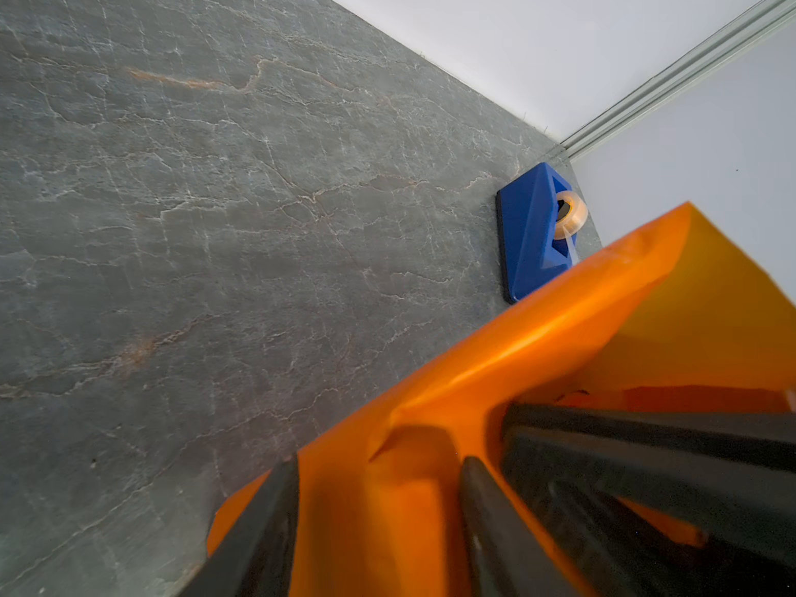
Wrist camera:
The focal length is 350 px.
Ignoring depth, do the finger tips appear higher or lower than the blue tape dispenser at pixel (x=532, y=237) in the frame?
Lower

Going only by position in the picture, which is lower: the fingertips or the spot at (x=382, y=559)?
The spot at (x=382, y=559)

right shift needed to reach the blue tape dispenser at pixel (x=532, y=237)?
Yes

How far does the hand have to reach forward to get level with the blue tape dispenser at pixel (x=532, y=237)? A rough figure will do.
~292 mm

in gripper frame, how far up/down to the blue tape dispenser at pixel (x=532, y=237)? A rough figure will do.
37 mm down

